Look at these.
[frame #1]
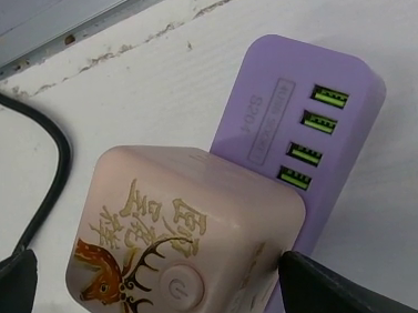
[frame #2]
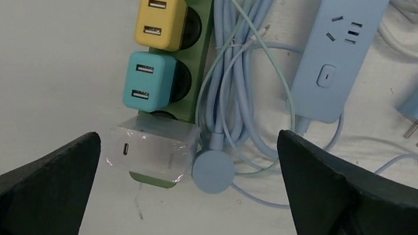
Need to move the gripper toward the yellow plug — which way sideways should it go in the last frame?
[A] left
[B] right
A
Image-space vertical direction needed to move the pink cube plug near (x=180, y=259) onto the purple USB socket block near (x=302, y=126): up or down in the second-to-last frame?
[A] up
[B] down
A
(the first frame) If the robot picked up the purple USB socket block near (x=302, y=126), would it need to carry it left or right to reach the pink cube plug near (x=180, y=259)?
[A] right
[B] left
B
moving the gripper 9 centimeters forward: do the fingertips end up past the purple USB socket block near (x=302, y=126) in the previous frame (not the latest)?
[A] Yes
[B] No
A
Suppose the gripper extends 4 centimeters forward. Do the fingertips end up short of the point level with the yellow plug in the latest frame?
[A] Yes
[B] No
A
